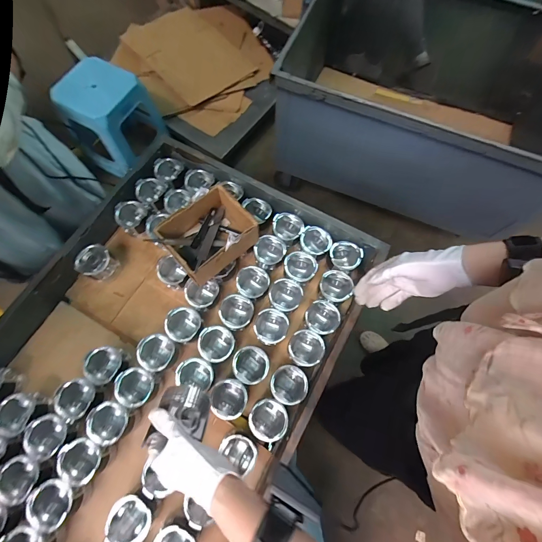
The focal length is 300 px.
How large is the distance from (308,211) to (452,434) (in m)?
0.61

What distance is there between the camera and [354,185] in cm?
129.4

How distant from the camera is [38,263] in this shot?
0.75m

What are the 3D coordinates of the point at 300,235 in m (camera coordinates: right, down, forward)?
(0.078, -0.092, 0.785)

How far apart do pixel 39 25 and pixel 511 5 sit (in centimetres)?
182.1

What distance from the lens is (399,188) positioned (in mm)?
1208

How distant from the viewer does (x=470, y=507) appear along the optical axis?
194mm

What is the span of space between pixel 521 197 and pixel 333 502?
1237 mm

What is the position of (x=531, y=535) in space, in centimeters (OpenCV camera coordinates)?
(14.5, 14.7, 16.5)

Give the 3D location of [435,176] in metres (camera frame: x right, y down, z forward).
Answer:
(0.598, -0.343, 1.085)

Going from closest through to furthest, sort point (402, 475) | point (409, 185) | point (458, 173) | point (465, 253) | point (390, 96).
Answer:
1. point (465, 253)
2. point (402, 475)
3. point (458, 173)
4. point (409, 185)
5. point (390, 96)

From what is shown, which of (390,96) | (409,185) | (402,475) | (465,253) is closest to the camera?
(465,253)

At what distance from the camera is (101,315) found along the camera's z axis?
2.531 ft

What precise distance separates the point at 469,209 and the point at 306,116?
0.72m

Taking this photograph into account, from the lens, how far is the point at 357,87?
60.73 inches

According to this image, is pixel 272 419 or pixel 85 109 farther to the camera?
pixel 85 109

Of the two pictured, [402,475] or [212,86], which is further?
[212,86]

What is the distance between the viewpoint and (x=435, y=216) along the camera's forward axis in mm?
1262

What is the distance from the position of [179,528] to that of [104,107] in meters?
1.34

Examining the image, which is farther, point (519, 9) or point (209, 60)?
point (209, 60)

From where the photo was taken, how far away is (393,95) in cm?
152.3

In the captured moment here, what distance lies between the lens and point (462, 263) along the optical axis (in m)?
0.40

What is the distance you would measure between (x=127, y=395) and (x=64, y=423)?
0.14 m
